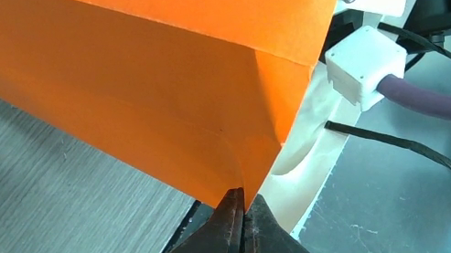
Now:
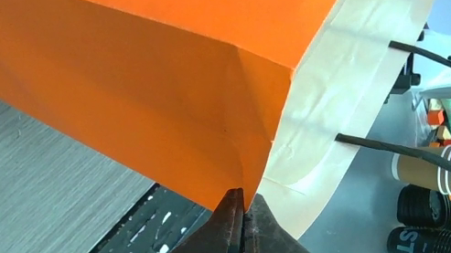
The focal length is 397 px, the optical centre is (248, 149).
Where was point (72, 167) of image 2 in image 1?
[123, 180]
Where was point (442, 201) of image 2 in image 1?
out of view
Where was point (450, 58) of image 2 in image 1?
out of view
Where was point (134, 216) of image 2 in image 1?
[194, 218]
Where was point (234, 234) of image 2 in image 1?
on the gripper
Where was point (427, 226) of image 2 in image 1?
out of view
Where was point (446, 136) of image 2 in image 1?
out of view
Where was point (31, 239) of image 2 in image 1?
out of view
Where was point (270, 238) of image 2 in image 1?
on the gripper
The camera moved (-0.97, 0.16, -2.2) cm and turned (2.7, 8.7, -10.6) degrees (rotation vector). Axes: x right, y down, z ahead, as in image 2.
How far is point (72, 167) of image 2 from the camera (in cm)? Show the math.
Same point in image 1: (123, 180)
Lens distortion: small
With the camera's turn undone = (123, 180) rotated by (-2.7, -8.7, 10.6) degrees = (47, 170)
Parallax in x = 47 - 72 = -25 px
Pixels from centre = 47 - 248 = -201 px
Depth = (focal length × move right - pixels from centre × move ahead) / parallax = (397 × (-0.97) - (-201) × (-2.2)) / (-25) = (-385.09 - 442.2) / (-25) = -827.29 / (-25) = 33.1 cm
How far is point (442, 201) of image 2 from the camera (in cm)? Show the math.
Same point in image 1: out of view, so can't triangulate
Depth by eye ≈ 76.7 cm
